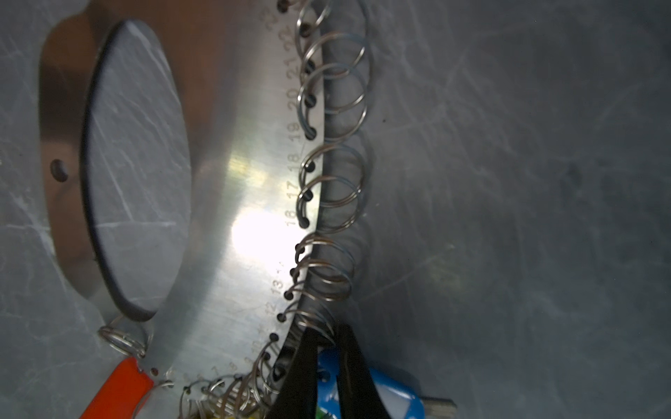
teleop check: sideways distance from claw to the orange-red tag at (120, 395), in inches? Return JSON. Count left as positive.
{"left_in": 3.7}

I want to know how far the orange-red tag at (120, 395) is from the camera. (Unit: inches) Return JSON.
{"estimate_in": 4.3}

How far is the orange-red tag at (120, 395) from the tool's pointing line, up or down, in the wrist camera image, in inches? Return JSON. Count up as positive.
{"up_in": -1.4}

